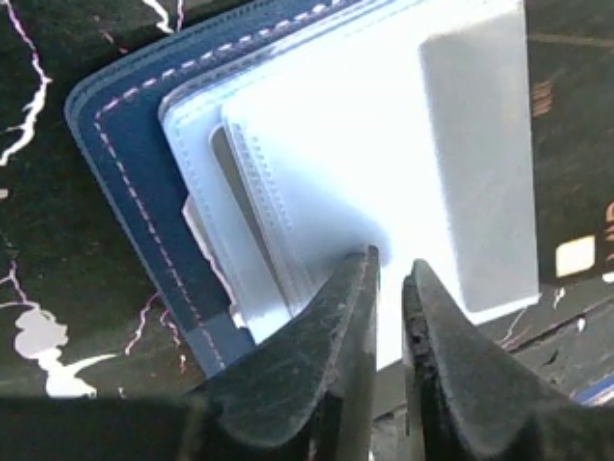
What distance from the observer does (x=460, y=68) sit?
12.1 cm

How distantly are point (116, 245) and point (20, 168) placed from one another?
0.024 metres

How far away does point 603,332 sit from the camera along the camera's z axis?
278mm

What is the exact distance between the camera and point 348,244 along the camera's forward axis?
14.0cm

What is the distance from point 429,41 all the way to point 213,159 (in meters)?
0.038

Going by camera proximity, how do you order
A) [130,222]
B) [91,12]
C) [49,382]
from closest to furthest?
[91,12] → [130,222] → [49,382]

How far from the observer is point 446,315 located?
10.6cm

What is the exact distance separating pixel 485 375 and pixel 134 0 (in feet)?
0.216

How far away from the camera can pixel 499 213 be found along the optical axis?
0.494 ft

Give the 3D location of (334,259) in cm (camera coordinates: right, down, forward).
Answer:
(0.5, 0.5, 14.1)

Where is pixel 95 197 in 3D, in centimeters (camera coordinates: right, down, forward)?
(-3.3, -0.5, 12.2)

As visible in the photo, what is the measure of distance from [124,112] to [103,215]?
23 millimetres

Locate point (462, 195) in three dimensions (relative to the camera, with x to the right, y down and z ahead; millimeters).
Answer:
(30, -7, 143)

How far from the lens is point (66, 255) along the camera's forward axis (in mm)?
128

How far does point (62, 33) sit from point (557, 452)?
0.288ft

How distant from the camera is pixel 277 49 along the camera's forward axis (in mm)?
109

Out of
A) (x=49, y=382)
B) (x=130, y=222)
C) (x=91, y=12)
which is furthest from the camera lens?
(x=49, y=382)

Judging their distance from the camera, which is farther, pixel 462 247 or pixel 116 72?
pixel 462 247

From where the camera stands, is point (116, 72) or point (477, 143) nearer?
point (116, 72)

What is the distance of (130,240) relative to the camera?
5.17 inches

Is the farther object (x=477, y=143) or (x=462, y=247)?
(x=462, y=247)

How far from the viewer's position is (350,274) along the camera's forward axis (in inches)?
5.00

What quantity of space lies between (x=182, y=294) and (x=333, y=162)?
38mm
